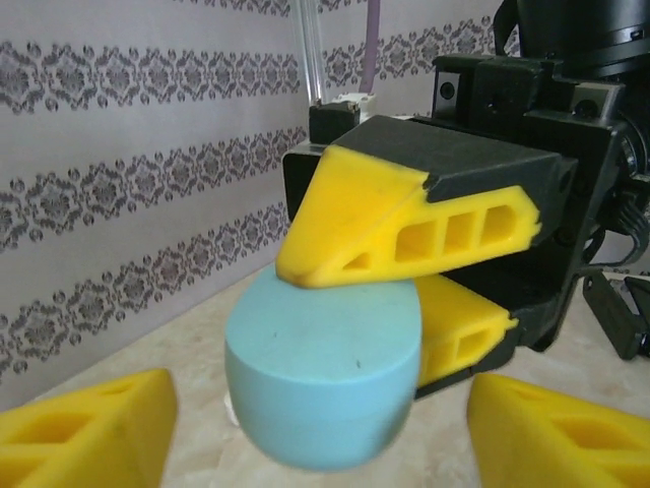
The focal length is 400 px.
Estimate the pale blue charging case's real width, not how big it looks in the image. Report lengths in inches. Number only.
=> 1.5
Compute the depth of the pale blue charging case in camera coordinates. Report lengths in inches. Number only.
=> 2.9
